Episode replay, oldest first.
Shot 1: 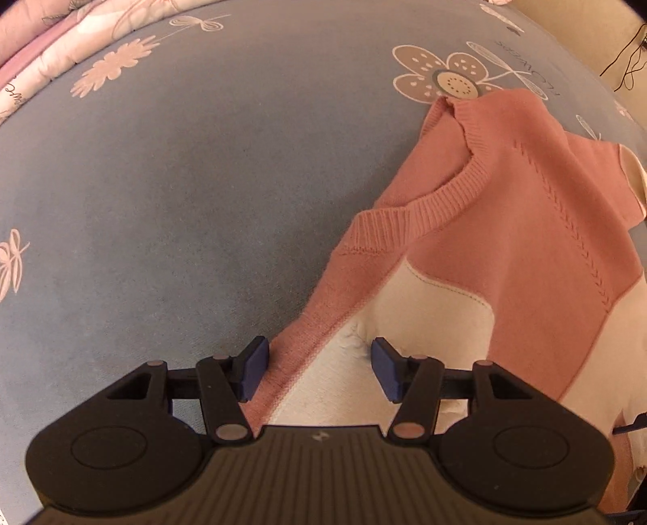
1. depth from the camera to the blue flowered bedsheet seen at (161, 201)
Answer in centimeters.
20.5
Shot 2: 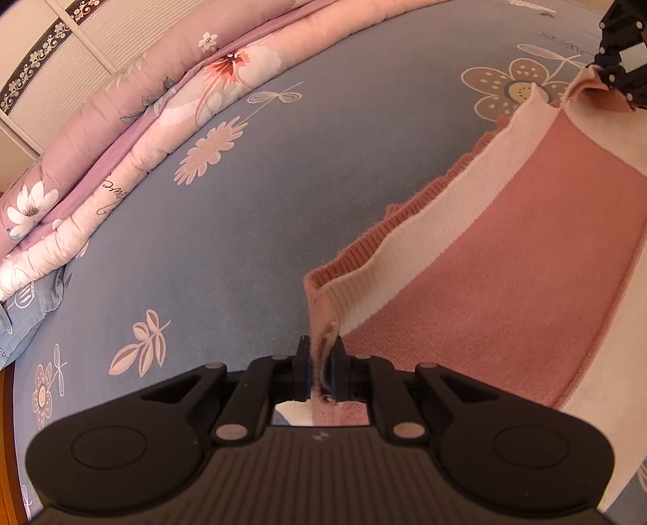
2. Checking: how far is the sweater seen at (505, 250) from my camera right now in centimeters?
16.4
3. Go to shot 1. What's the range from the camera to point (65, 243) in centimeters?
19.0
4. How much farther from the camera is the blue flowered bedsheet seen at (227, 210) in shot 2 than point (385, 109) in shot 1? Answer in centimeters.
9.0
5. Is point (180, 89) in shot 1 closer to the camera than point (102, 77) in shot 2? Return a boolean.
true
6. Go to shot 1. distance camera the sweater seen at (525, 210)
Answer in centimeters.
20.5
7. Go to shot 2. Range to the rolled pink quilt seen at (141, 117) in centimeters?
42.6
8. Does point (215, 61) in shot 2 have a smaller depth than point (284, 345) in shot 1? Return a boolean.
false
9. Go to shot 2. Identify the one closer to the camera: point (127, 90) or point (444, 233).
point (444, 233)
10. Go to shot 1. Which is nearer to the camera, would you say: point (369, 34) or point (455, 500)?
point (455, 500)
